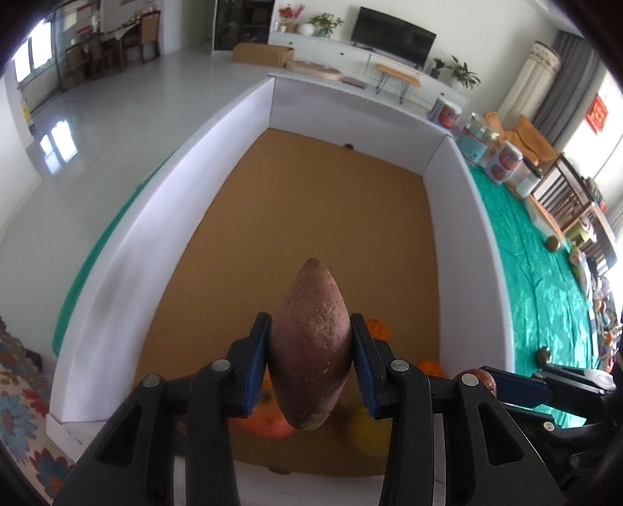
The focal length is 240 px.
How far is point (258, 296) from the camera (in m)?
0.221
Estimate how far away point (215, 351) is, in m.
0.187
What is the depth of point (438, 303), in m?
0.254
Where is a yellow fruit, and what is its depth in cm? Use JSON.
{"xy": [368, 434], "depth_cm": 13.7}
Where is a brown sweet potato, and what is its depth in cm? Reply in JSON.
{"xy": [310, 331], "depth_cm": 9.6}
